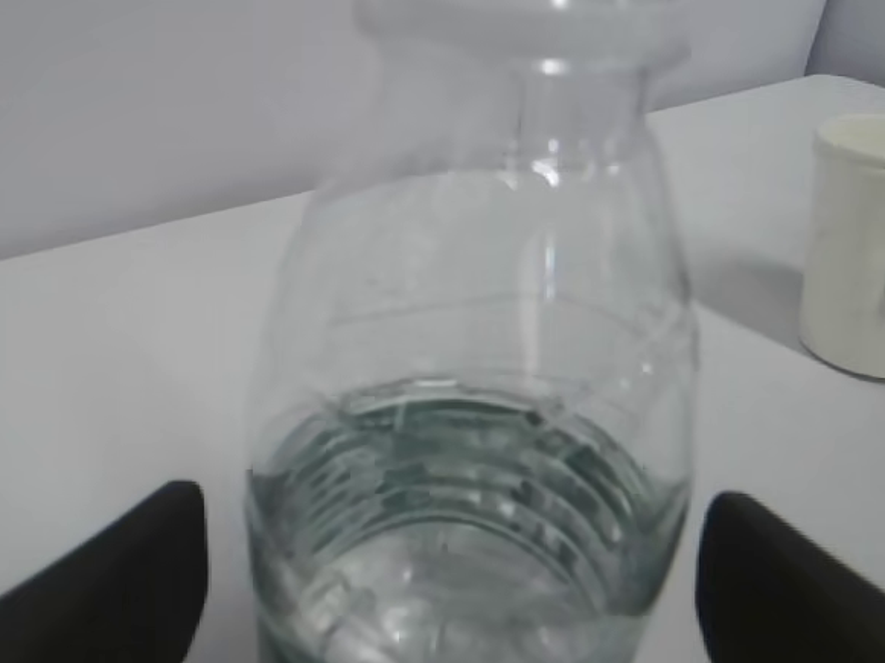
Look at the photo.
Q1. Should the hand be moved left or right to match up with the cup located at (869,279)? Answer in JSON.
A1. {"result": "right"}

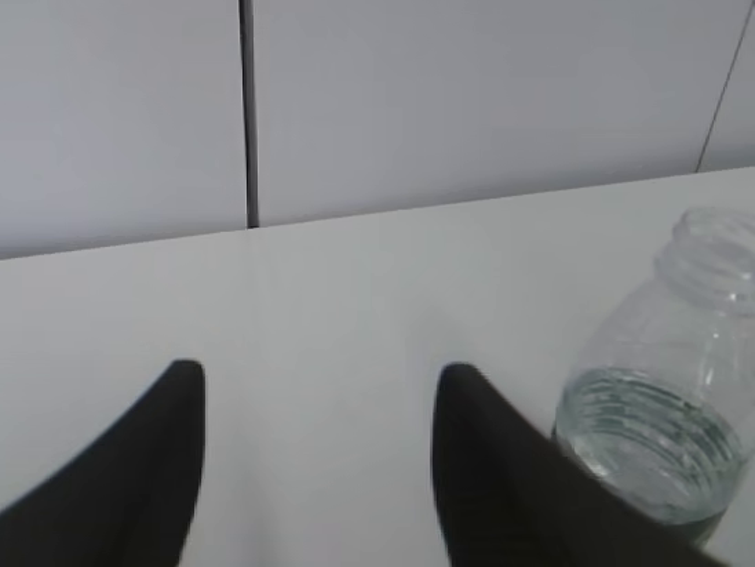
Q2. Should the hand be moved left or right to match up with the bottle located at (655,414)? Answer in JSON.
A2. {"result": "right"}

